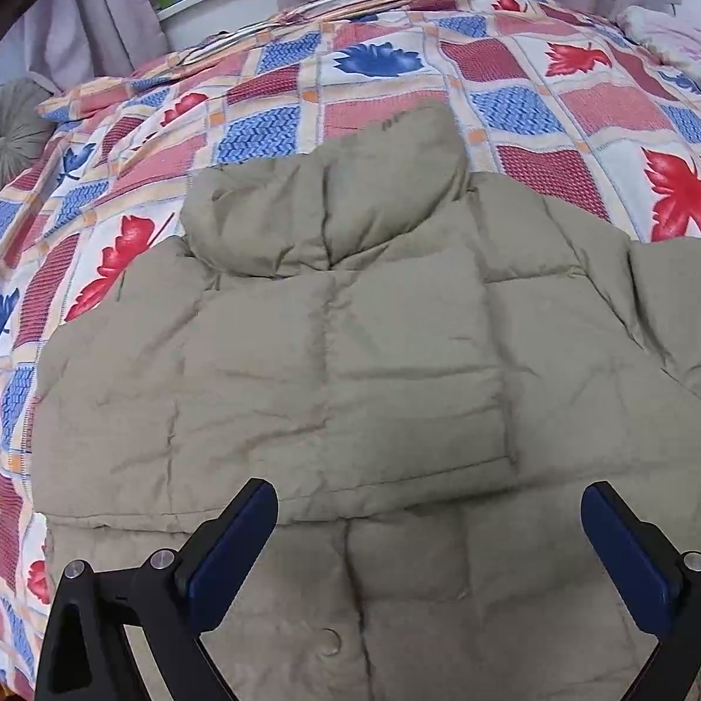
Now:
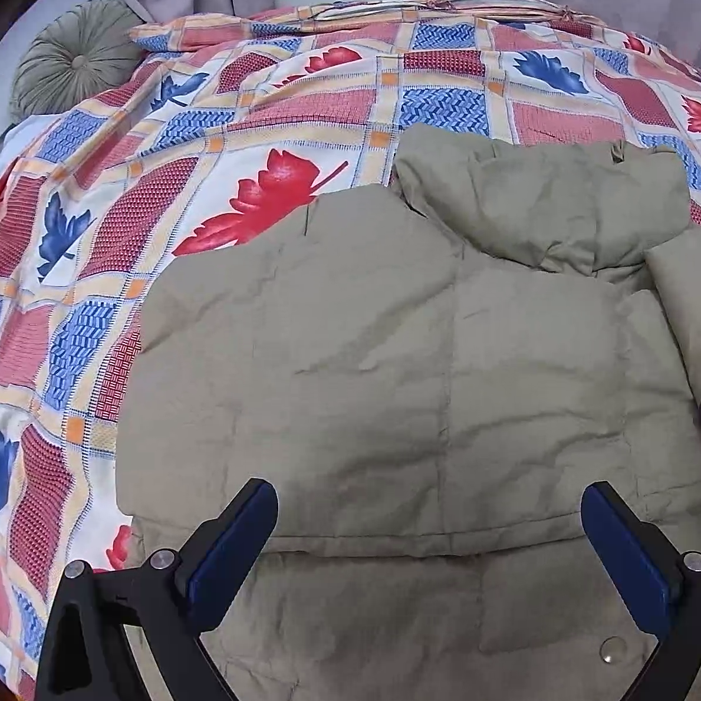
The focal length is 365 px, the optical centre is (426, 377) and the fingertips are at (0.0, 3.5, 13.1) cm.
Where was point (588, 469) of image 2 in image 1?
[280, 463]
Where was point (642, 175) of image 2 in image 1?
[383, 148]
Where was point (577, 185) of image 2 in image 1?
[311, 185]
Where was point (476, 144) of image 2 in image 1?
[237, 174]
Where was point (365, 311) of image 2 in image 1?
[135, 350]
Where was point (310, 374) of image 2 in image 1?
[106, 404]
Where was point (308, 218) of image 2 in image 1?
[123, 280]
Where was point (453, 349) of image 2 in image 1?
[184, 371]
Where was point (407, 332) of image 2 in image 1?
[160, 361]
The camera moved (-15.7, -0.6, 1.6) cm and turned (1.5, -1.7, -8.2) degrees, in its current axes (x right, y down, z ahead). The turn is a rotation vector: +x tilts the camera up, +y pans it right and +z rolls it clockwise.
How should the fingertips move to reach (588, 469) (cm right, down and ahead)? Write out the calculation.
Same point in image 1: (280, 463)
Lens distortion: too large to triangulate
Depth by eye ≈ 16.0 cm
Right of the camera ≈ 7.8 cm
Down from the camera ≈ 4.5 cm
Offset = (right, down, depth) - fingertips = (7.8, 4.5, 16.0) - (0.0, 3.5, 13.1) = (7.8, 1.0, 2.9) cm
Between the fingers? no
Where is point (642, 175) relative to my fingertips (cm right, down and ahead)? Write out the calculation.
Same point in image 1: (383, 148)
Lens distortion: too large to triangulate
Depth by eye ≈ 20.1 cm
Right of the camera ≈ 15.8 cm
Down from the camera ≈ -14.7 cm
Offset = (right, down, depth) - fingertips = (15.8, -14.7, 20.1) - (0.0, 3.5, 13.1) = (15.8, -18.2, 7.0) cm
Between the fingers? no
